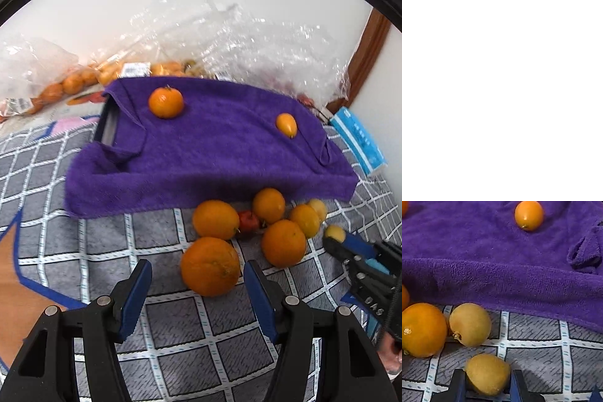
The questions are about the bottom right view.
> Which of the two, the purple towel near <467, 253> or the yellow lemon near <488, 374>, is further from the camera?
purple towel
> Measured side to side, is the yellow lemon near <488, 374> larger than 0.5 in? (yes/no)
Yes
